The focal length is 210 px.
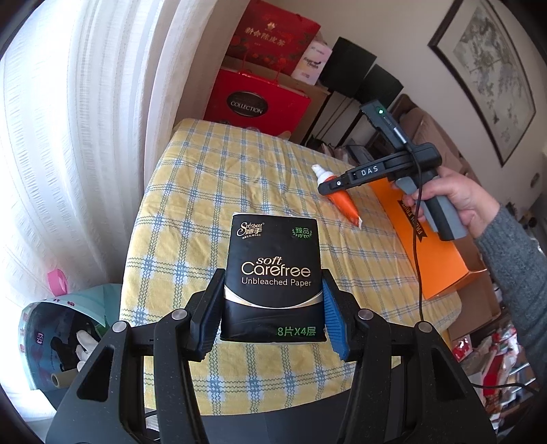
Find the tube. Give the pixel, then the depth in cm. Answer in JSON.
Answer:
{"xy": [344, 202], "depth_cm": 29.4}

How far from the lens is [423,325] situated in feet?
0.200

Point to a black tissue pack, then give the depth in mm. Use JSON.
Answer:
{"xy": [274, 277], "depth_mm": 101}

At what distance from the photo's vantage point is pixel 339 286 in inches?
8.41

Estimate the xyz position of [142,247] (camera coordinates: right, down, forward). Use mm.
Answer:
(-115, 24, 161)

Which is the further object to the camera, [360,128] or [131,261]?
[360,128]

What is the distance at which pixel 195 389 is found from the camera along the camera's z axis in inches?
4.19

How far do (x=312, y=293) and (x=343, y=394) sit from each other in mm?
145

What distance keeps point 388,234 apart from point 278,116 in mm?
435

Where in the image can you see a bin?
(65, 338)

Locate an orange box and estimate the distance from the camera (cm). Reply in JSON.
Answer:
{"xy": [434, 246], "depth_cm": 26.7}

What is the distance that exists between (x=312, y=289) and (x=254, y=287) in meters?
0.029

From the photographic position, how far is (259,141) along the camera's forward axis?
1.135 ft

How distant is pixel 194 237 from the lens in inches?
7.47

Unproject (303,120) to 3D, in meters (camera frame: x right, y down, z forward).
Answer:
(0.112, -0.346, 0.668)

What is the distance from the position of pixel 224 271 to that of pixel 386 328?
82mm

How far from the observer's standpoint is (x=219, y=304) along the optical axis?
90 mm

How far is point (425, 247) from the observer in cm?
28.5

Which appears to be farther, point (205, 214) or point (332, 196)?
point (332, 196)

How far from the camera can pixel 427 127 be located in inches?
31.45

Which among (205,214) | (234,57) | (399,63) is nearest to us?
(205,214)
